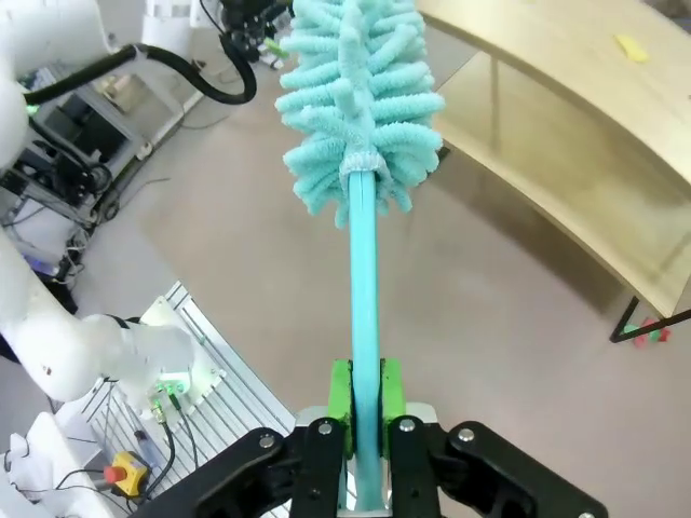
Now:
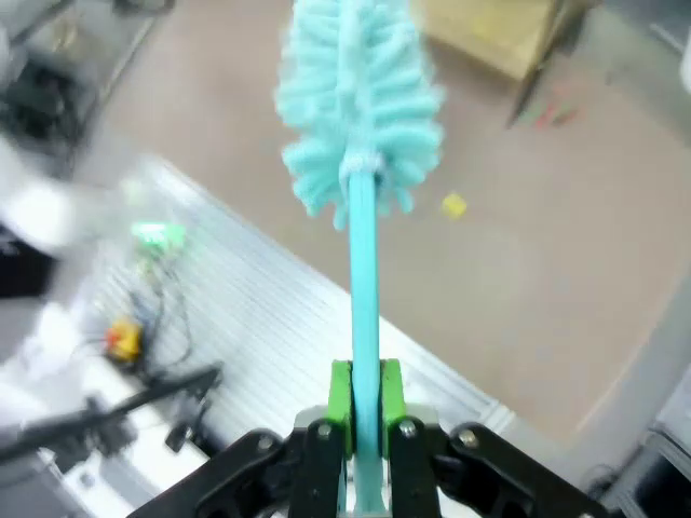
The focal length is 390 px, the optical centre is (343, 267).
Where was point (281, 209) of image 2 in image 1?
hidden
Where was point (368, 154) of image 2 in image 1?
moved
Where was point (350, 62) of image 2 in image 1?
moved
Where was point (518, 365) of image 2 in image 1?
out of view
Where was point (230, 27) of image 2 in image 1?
hidden
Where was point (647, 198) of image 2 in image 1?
out of view
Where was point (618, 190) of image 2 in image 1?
out of view
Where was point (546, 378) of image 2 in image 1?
out of view
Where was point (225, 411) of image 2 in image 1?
out of view
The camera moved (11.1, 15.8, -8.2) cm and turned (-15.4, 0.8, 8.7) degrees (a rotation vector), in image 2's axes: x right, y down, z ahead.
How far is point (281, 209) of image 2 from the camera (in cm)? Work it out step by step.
In image 1: hidden, so can't triangulate
Estimated depth ~ 65.7 cm
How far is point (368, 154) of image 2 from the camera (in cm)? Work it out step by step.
In image 1: it moved, so can't triangulate
Estimated depth ~ 12.9 cm
